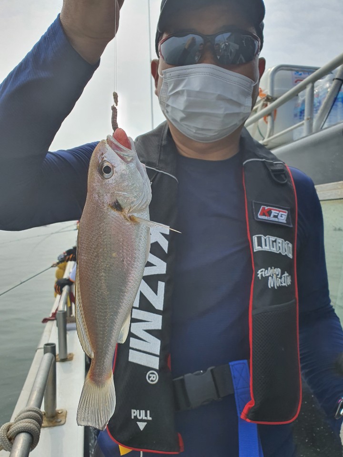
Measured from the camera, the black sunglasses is 757 mm away.
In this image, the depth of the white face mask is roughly 778 mm.
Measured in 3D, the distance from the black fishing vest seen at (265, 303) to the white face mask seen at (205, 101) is 316 mm.
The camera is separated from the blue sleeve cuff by 587 mm.
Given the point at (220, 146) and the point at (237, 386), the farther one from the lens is the point at (220, 146).
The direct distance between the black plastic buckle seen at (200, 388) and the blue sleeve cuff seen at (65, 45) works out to 460 mm.
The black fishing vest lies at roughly 715 mm from the camera.
